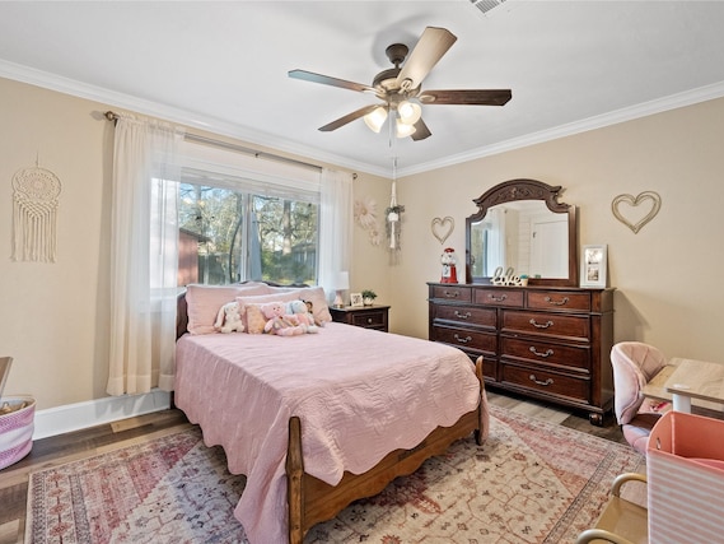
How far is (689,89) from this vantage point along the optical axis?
2.61 meters

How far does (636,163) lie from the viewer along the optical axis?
2.94 meters

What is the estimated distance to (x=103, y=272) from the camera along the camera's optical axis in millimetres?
2792

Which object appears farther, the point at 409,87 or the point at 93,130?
the point at 93,130

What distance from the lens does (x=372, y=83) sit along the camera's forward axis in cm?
247

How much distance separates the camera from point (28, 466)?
216cm

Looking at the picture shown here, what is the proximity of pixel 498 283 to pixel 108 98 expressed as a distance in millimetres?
3874

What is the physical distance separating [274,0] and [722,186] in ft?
10.9

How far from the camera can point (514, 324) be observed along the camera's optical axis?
328 centimetres

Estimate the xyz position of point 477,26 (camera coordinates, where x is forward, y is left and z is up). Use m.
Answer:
(1.95, -0.65, 1.39)

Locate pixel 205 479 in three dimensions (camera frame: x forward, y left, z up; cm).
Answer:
(205, 92, -122)

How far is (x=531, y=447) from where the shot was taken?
2433mm

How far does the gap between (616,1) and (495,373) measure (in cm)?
291

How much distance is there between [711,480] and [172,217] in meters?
3.39

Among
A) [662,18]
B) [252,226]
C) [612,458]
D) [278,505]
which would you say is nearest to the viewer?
[278,505]

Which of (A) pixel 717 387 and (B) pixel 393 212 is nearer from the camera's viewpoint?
(A) pixel 717 387

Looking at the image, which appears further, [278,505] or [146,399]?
[146,399]

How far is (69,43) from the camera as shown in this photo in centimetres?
218

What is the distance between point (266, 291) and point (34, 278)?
1.71m

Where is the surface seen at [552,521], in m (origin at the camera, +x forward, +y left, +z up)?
(1.72, -0.95, -1.24)

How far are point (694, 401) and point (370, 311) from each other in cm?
280

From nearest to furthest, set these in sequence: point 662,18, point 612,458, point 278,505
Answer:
point 278,505 < point 662,18 < point 612,458

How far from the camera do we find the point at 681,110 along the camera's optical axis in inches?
107
